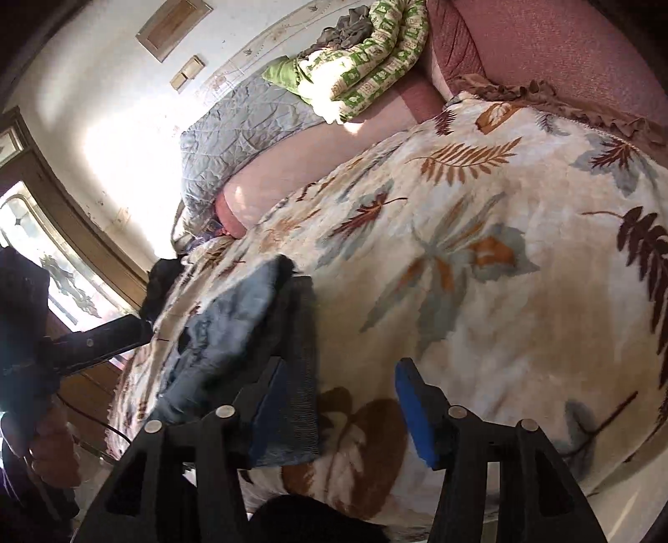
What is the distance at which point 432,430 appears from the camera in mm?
69

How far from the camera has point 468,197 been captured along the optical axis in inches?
9.11

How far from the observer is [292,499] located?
0.569ft

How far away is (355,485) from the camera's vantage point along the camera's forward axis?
134 millimetres

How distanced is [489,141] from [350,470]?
0.427 metres

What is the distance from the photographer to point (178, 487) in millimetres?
48

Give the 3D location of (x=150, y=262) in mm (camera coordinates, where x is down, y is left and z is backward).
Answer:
(-207, 1200, -1304)

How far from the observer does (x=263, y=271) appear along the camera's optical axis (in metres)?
0.241

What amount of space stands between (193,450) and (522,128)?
1.576ft

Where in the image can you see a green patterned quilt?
(368, 54)

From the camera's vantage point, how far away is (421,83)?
500 mm

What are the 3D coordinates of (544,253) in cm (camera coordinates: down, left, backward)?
(-2.9, -14.6, -13.7)

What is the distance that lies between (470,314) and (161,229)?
150.1 cm

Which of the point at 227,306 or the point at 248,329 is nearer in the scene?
the point at 248,329

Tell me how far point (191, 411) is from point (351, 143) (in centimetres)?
68.7

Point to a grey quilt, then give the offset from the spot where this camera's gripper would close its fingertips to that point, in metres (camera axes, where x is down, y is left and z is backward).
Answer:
(242, 134), offset (-0.506, 0.282, -0.478)

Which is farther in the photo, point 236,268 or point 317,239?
point 236,268

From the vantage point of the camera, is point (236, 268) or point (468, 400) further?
point (236, 268)

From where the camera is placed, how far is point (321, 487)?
151 millimetres

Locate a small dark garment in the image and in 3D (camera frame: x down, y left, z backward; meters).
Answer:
(161, 284), at (-0.042, 0.745, -0.894)
